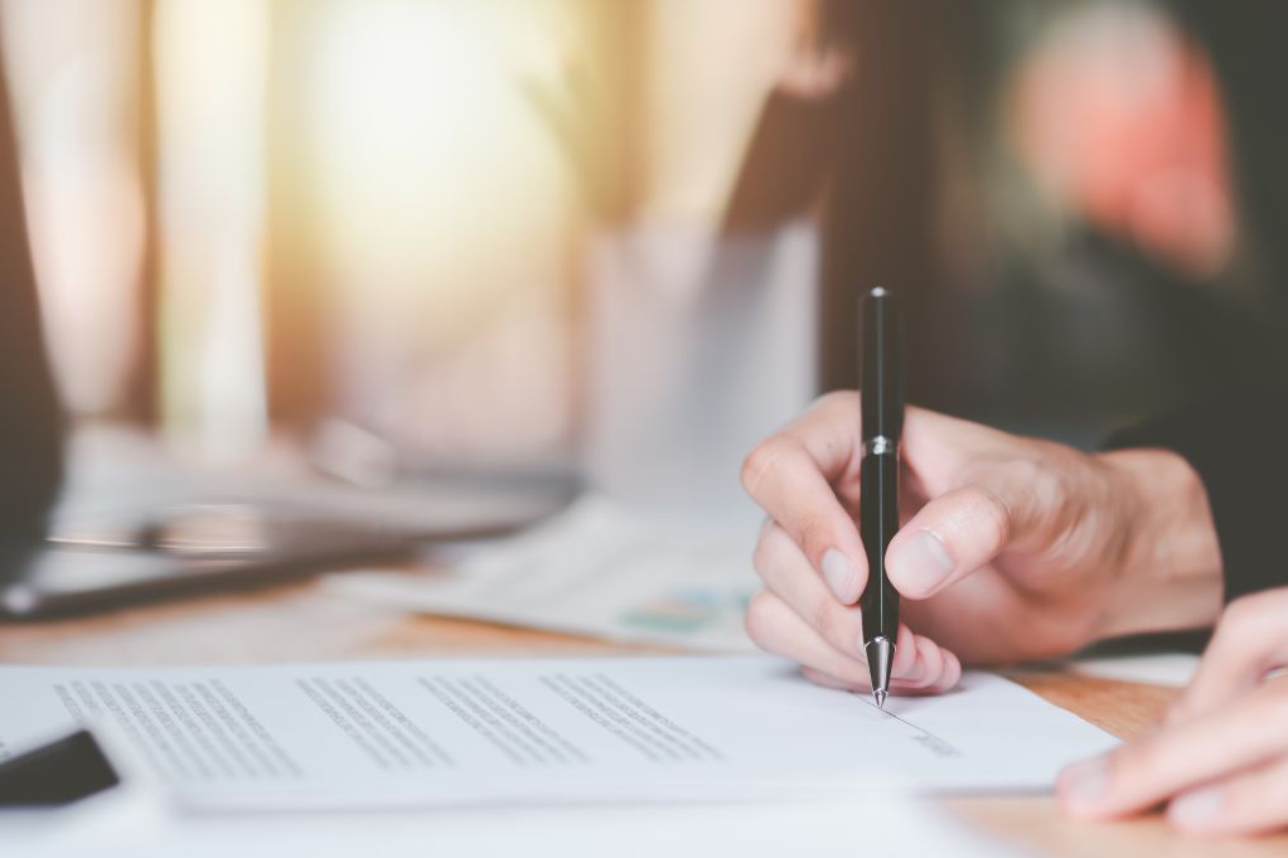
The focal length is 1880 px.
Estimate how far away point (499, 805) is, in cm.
47.1
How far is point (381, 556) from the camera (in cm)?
85.0
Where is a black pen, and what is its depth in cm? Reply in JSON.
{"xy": [879, 478], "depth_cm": 59.2}
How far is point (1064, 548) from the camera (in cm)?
64.4
